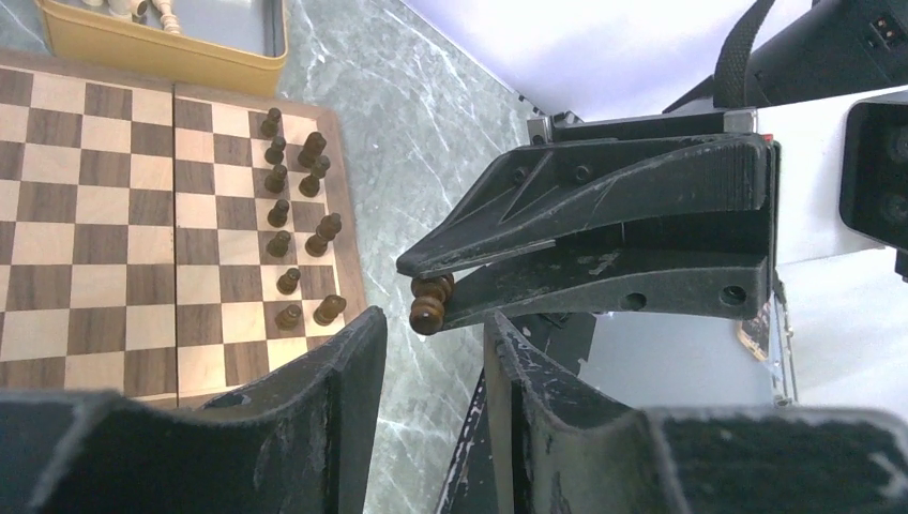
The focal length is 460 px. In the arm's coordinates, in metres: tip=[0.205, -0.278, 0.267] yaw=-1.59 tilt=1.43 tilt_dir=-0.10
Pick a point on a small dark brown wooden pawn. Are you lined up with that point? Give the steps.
Small dark brown wooden pawn: pixel (332, 305)
Where the gripper would land, going straight down: (423, 321)
Gap right in the image ≈ 0.017 m (as if seen from straight overhead; perspective puts the point's pixel left of the landing spot)
Gap up in the image ≈ 0.084 m
Image right, in the arm's axes = (cos(yaw), sin(yaw)) = (cos(-1.59), sin(-1.59)) = (-0.019, -1.000)
Image up, in the arm's axes = (-sin(yaw), cos(yaw)) = (1.000, -0.019)
Move = gap right × image right + gap up × image up = 0.017 × (-0.019, -1.000) + 0.084 × (1.000, -0.019) = (0.084, -0.019) m
Target = tip + move = (0.205, -0.278) + (0.084, -0.019) = (0.289, -0.297) m
Distance to move = √(0.084² + (-0.019)²) = 0.086 m
Lined up (within 0.02 m)? 0.086 ≥ 0.02, so no
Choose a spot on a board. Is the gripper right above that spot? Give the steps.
Board: pixel (140, 297)
Where the gripper would land, going straight down: (423, 321)
Gap right in the image ≈ -0.107 m
Gap up in the image ≈ 0.074 m
Image right, in the arm's axes = (cos(yaw), sin(yaw)) = (cos(-1.59), sin(-1.59)) = (-0.019, -1.000)
Image up, in the arm's axes = (-sin(yaw), cos(yaw)) = (1.000, -0.019)
Move = gap right × image right + gap up × image up = -0.107 × (-0.019, -1.000) + 0.074 × (1.000, -0.019) = (0.076, 0.106) m
Target = tip + move = (0.205, -0.278) + (0.076, 0.106) = (0.281, -0.172) m
Distance to move = √(0.076² + 0.106²) = 0.130 m
Lined up (within 0.02 m)? 0.130 ≥ 0.02, so no
